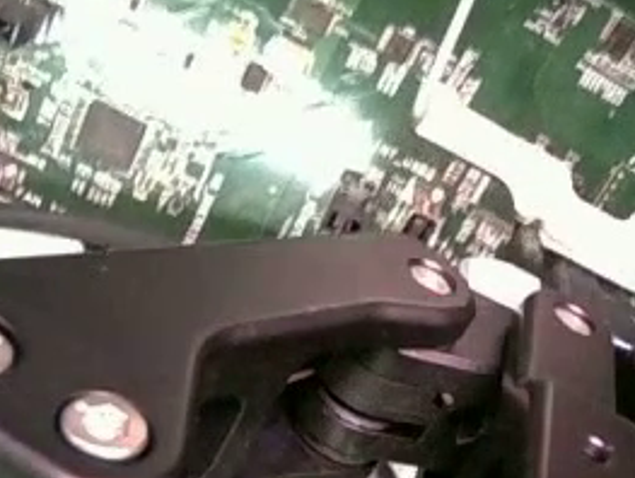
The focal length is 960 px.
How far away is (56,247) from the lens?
0.713ft

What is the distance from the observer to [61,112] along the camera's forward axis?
0.632ft

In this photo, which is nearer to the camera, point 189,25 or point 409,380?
point 409,380

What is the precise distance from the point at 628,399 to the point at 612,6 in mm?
84

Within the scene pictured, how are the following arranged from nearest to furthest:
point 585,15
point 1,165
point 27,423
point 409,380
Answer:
1. point 27,423
2. point 409,380
3. point 585,15
4. point 1,165

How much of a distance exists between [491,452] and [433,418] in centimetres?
1.3

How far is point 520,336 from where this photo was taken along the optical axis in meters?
0.113

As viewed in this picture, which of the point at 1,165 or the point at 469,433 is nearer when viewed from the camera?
the point at 469,433

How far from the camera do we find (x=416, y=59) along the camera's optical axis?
0.179 meters

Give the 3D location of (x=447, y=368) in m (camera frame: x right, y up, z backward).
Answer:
(0.015, -0.015, -0.110)

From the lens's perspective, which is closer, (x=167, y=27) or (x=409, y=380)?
(x=409, y=380)

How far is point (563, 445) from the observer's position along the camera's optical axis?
3.46 inches

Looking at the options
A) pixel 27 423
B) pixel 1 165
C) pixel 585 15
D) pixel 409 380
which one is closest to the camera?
pixel 27 423

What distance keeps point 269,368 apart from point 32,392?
1.11 inches

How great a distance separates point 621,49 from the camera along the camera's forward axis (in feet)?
0.565

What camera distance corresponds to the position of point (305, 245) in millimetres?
111

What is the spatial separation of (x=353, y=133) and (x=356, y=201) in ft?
0.044

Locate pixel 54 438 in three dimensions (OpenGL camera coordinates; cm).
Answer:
(-1.8, -1.4, -7.1)

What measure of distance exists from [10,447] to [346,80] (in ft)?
0.408

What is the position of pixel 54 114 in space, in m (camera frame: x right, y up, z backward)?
(-0.048, 0.023, -0.193)

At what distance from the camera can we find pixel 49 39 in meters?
0.188

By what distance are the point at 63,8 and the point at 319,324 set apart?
0.109 meters

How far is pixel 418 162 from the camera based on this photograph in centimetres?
18.7
